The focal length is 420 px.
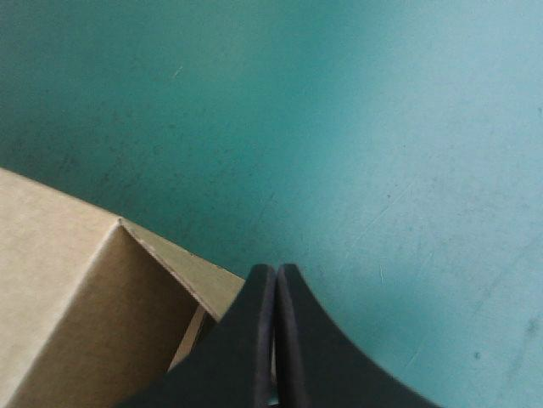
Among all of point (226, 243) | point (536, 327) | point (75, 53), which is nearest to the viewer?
point (536, 327)

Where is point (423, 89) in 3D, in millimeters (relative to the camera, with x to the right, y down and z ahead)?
(116, -71, 318)

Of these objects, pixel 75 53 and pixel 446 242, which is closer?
pixel 446 242

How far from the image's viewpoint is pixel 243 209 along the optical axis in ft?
1.107

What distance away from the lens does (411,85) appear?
0.322m

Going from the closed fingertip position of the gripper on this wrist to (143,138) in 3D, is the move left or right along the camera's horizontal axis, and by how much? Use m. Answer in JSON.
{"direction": "left", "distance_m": 0.116}

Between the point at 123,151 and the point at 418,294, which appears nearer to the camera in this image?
the point at 418,294

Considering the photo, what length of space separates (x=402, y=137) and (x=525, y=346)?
157mm

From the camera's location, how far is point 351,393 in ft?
0.206

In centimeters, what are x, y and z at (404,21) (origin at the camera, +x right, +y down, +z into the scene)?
(10.6, -12.9, 33.6)

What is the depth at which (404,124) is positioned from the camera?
31.6cm

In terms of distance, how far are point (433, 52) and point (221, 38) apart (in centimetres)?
18.2

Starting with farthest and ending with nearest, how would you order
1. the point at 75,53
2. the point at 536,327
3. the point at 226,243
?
1. the point at 75,53
2. the point at 226,243
3. the point at 536,327

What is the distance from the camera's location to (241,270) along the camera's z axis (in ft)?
1.070

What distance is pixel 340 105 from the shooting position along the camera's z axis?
33.5cm

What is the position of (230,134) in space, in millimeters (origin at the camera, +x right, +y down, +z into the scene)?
(-34, -42, 357)

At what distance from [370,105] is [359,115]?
0.011 metres

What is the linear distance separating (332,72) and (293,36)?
0.050 m

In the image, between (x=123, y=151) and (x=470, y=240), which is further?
(x=123, y=151)

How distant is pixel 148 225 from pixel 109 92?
14.1 centimetres

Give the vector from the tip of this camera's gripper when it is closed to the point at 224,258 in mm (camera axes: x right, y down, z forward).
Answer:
(-38, 27, 210)

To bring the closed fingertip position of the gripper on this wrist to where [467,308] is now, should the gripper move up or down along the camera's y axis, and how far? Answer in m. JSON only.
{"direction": "down", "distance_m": 0.049}

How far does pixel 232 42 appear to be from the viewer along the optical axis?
0.378 meters

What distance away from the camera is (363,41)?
1.123 feet

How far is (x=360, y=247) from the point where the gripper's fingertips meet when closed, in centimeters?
19.3

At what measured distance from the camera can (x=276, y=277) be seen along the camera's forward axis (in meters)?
0.110

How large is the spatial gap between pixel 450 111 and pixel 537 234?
10.1cm
